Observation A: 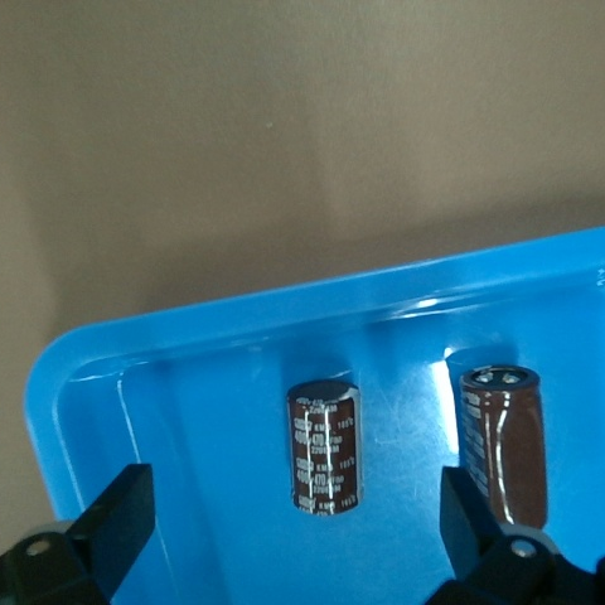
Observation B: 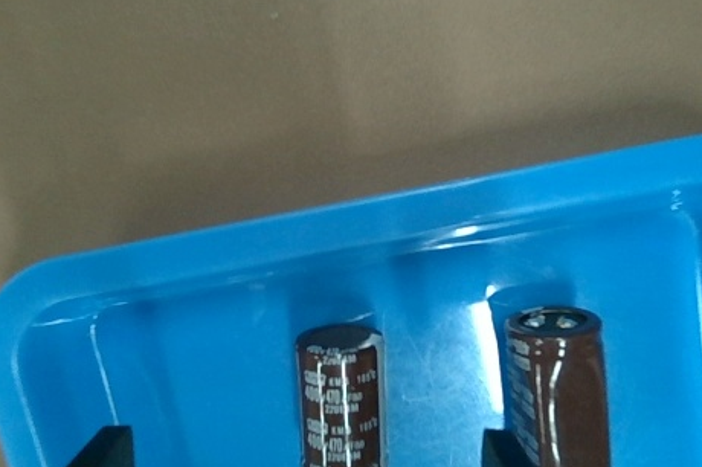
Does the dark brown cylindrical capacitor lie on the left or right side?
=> Right.
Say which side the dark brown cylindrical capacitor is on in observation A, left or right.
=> Right.
